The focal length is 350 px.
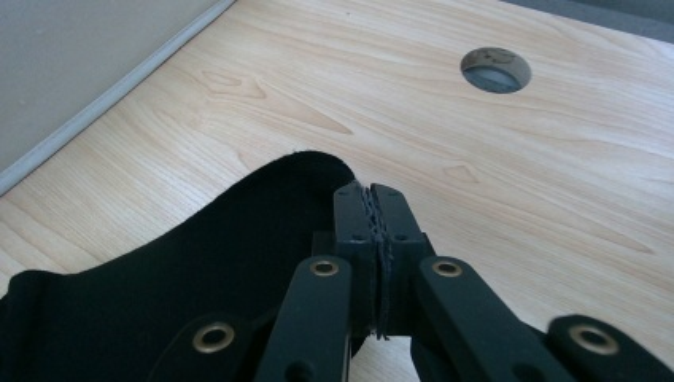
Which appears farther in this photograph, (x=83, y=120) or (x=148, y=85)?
(x=148, y=85)

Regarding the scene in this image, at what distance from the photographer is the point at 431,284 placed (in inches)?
2.63

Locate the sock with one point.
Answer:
[183,269]

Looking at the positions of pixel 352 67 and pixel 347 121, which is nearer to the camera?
pixel 347 121

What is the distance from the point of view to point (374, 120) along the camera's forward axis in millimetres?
233

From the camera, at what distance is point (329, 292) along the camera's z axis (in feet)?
0.210

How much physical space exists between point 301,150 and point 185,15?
15.9 cm

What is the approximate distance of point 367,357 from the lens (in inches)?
6.28

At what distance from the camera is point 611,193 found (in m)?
0.194

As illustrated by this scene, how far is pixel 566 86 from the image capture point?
23.8 centimetres

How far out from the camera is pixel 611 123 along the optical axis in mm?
220

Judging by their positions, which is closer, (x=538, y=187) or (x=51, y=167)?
(x=538, y=187)

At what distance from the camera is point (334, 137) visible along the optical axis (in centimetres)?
22.7

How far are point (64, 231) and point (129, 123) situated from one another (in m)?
0.085

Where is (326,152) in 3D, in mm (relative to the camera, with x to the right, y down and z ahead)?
(-6, -25, 221)

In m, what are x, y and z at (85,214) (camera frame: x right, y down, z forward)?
(-0.153, 0.014, 0.209)

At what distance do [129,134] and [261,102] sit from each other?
0.094 meters

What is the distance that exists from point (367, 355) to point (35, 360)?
5.19 inches
